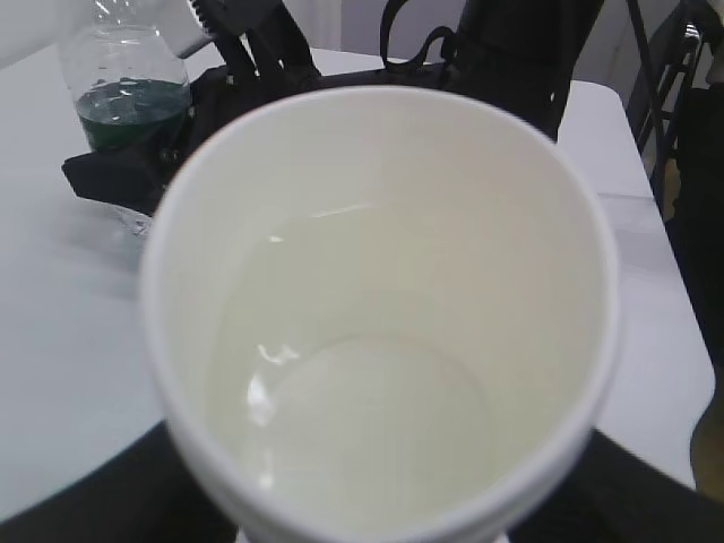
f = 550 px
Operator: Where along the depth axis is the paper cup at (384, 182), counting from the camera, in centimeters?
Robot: Roughly 11.6 cm from the viewpoint.
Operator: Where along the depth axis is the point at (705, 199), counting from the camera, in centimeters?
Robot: Roughly 83.3 cm from the viewpoint.
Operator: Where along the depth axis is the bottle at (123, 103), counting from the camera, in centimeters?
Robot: Roughly 27.3 cm from the viewpoint.
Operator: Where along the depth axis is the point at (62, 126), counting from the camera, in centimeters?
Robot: Roughly 45.3 cm from the viewpoint.
